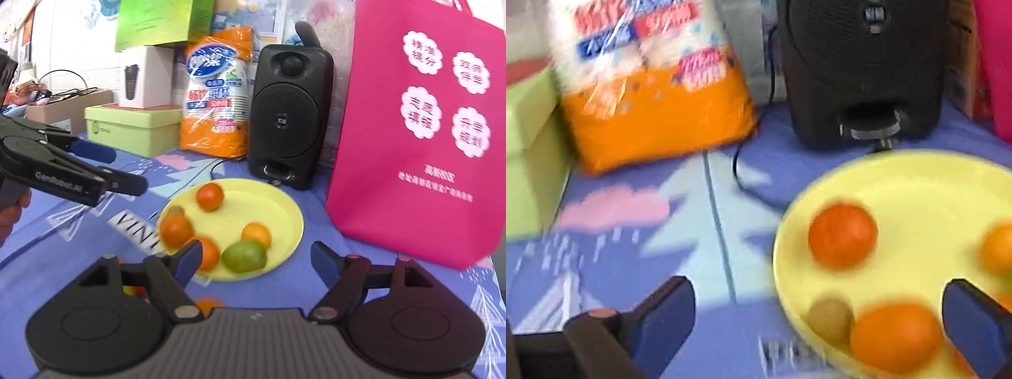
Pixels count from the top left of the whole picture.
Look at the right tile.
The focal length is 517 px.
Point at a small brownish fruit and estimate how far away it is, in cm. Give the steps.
Position in the image: (829, 317)
Endpoints: (820, 339), (844, 301)
Apparent size = √((844 - 820)² + (339 - 301)²) = 45 px
True size ≈ 2.3 cm
Depth = focal length · true size / apparent size = 517 · 2.3 / 45 = 26.4 cm
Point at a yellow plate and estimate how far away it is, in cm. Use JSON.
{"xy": [936, 189], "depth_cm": 35.6}
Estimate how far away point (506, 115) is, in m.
0.276
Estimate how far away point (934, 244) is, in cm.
31.5
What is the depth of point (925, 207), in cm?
34.2
